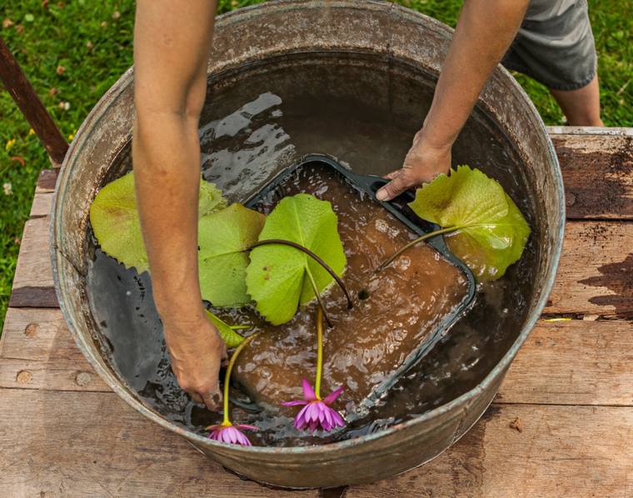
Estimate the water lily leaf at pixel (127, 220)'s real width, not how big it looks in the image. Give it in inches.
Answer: 6.1 inches
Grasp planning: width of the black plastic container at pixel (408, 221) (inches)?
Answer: 10.6 inches
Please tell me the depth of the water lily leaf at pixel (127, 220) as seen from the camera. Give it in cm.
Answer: 117.2 centimeters
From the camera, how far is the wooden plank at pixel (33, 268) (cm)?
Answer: 129.6 centimeters
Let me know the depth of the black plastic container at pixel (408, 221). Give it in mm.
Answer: 1202 millimeters
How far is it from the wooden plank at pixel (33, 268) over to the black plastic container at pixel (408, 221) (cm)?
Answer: 49.0 centimeters
